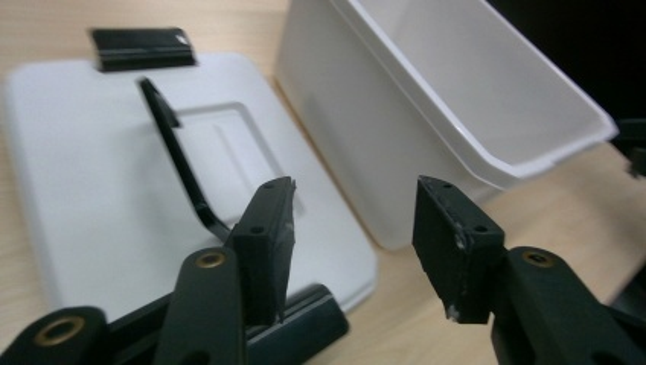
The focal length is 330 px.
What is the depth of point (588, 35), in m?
0.440
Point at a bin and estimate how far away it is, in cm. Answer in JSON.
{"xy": [358, 114], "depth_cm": 23.8}
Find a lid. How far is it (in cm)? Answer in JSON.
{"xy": [69, 152], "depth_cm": 19.2}
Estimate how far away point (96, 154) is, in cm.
19.7
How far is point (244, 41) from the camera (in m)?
0.350
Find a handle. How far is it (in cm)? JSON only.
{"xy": [171, 152], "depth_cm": 17.3}
